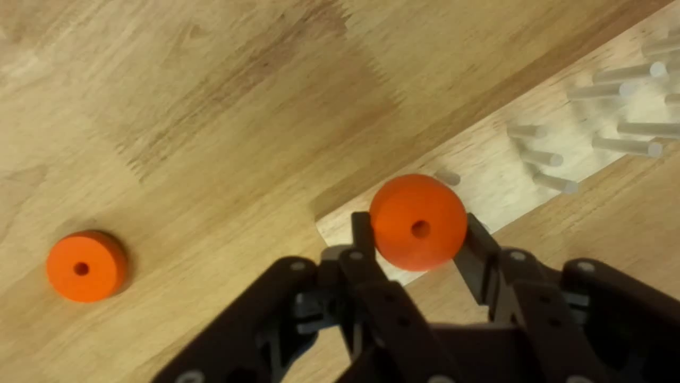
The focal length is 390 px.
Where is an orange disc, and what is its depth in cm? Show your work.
Pixel: (418, 217)
Edge pixels: (410, 174), (429, 269)
Apparent span = √((429 − 410)² + (269 − 174)²) = 97 px
Real span ≈ 3.8 cm
Depth = focal length × real span ÷ apparent span = 390 × 3.8 ÷ 97 = 15.3 cm
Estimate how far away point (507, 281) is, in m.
0.111
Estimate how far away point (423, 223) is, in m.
0.151
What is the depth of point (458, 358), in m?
0.085
